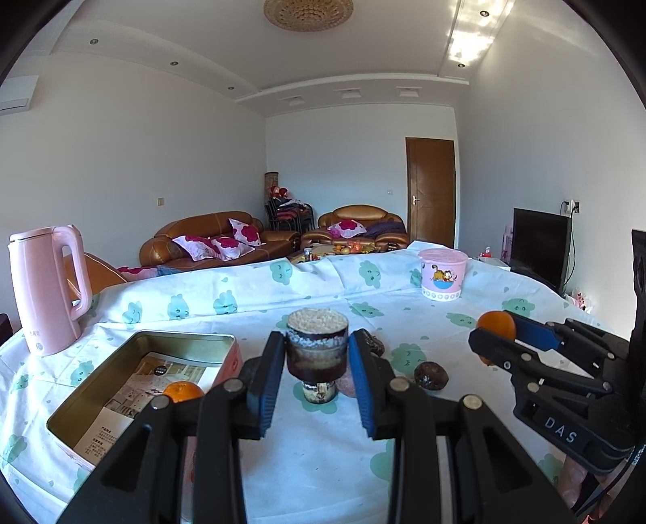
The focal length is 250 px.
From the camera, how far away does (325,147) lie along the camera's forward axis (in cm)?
413.9

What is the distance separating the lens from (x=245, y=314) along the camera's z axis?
1.310 ft

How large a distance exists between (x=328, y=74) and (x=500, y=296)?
12.474 feet

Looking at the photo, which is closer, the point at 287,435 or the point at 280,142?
the point at 287,435

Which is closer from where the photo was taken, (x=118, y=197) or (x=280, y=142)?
(x=118, y=197)

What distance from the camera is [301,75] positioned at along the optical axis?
2874 mm

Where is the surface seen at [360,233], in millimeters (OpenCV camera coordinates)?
(521, -398, 3436)

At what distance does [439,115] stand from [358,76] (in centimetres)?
168.2

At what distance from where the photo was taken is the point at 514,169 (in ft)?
6.325

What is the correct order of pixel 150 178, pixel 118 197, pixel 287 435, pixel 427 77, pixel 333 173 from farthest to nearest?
pixel 333 173 > pixel 427 77 > pixel 150 178 > pixel 118 197 > pixel 287 435

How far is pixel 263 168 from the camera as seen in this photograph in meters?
4.334

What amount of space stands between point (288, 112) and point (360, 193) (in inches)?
84.82

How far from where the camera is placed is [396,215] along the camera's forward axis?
13.268ft

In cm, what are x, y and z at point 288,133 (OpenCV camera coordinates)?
(-63.6, -246.8, 423.5)

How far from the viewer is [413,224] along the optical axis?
407.6 centimetres

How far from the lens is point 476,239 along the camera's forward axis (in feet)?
10.357

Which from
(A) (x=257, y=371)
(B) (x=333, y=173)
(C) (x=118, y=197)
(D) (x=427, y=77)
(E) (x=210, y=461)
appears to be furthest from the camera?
(B) (x=333, y=173)

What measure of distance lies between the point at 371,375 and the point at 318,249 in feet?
7.637

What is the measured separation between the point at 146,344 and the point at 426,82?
160.75 inches

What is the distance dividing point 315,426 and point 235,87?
4101 millimetres

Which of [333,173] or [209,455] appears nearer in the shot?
[209,455]

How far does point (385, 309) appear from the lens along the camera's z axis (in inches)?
16.23

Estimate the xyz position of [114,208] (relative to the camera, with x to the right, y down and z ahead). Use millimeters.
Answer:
(-1984, -554, 1701)
